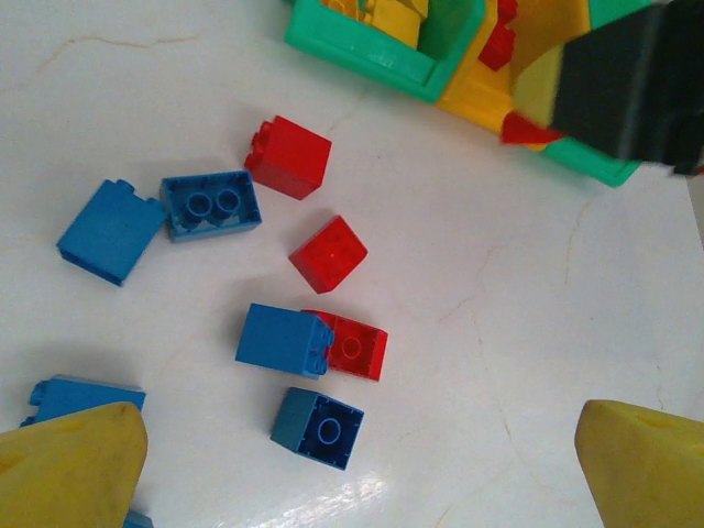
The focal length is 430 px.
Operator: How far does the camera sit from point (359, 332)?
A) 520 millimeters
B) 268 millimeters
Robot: B)
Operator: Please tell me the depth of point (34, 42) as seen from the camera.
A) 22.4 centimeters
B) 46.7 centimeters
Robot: A)
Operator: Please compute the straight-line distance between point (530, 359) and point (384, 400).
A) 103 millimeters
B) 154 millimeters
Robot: B)
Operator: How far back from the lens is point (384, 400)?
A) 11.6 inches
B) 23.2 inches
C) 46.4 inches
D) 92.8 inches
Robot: A)
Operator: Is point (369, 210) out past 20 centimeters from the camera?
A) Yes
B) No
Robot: A)
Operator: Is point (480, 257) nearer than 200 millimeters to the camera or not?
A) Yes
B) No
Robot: B)
